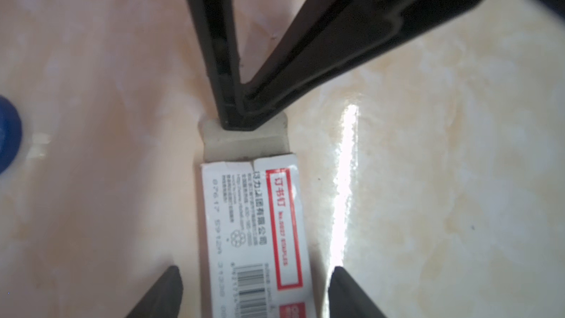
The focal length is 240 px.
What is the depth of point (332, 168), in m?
0.11
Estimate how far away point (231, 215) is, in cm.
9.5
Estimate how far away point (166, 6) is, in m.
0.11
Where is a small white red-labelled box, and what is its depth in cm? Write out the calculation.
Location: (259, 264)
Edges: (209, 262), (307, 251)
Span in pixels = √((307 - 209)² + (262 - 251)²) = 99 px
Actual span ≈ 3.9 cm
Distance = focal length × actual span / span in pixels = 240 × 3.9 / 99 = 9.5 cm
